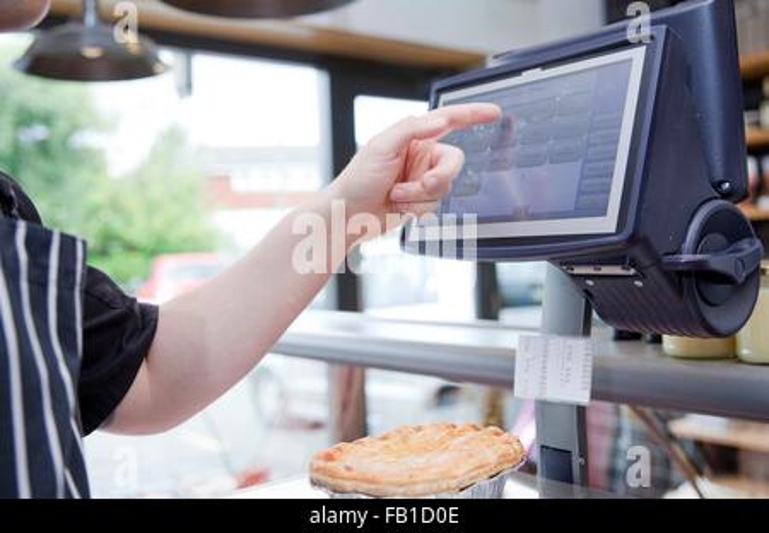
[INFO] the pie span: 0.21 metres
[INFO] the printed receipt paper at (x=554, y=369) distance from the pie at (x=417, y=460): 0.27 metres
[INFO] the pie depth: 1.22 metres
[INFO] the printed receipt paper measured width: 0.07 metres
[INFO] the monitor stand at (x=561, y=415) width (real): 0.05 metres
